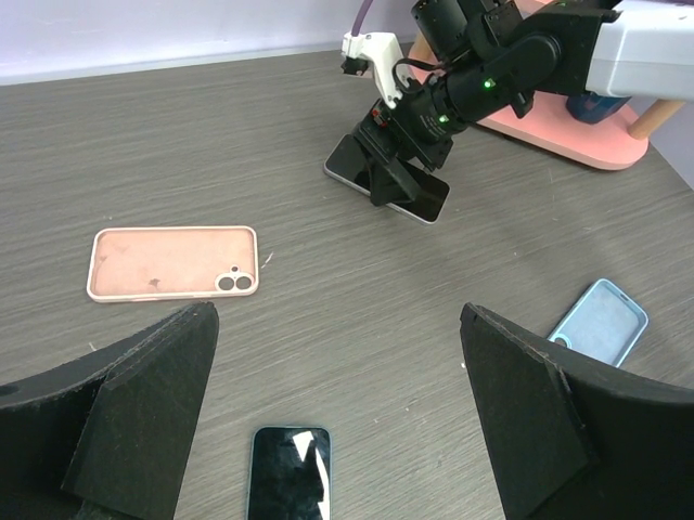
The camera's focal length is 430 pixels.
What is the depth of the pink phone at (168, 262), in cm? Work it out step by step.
True size ≈ 16.5 cm
Opposite edges: (90, 266), (257, 259)
Apparent size = √((257 - 90)² + (266 - 259)²) = 167 px
Distance from the camera = focal length · true size / apparent size = 430 · 16.5 / 167 = 42.5 cm
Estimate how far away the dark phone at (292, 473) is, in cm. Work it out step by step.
True size ≈ 6.8 cm
Opposite edges: (251, 472), (330, 475)
Apparent size = √((330 - 251)² + (475 - 472)²) = 79 px
Distance from the camera = focal length · true size / apparent size = 430 · 6.8 / 79 = 37.0 cm
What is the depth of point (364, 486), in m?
0.379
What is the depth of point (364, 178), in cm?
54.0
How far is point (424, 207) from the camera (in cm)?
53.9
